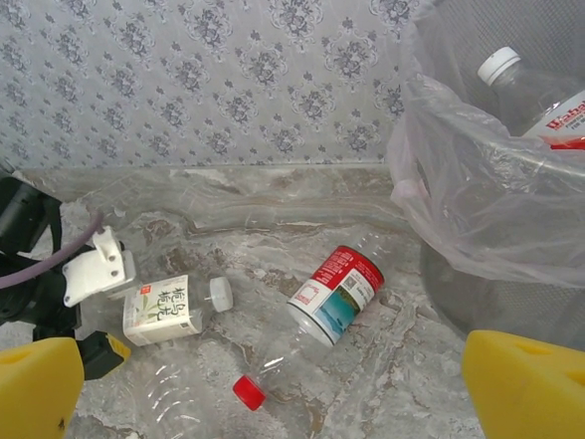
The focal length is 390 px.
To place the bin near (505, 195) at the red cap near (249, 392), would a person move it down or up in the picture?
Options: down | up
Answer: down
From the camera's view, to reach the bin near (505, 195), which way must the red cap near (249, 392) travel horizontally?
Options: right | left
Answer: right
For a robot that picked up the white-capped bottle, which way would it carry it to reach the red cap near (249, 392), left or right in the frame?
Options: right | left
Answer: left
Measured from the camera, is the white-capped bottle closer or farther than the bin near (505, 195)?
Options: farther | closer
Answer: farther
